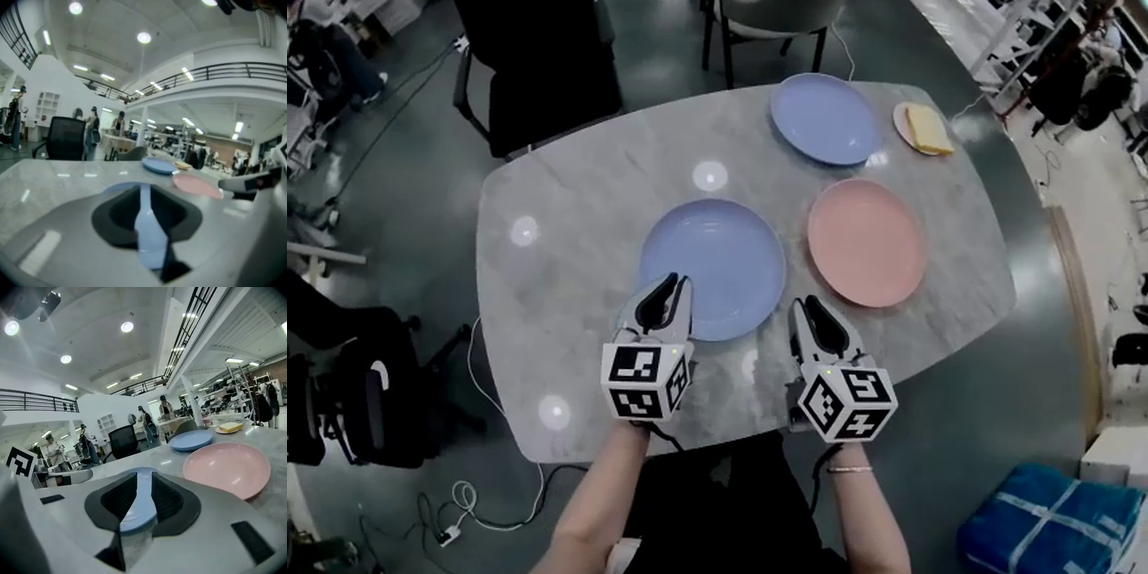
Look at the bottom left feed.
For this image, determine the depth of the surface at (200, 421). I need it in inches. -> 122.8 in
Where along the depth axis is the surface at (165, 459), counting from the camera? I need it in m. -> 0.394 m
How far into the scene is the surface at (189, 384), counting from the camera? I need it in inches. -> 119.4 in
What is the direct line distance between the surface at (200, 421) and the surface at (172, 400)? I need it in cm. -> 339.2 cm
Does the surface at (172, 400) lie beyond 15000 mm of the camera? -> No
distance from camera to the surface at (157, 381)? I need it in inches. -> 216.1 in
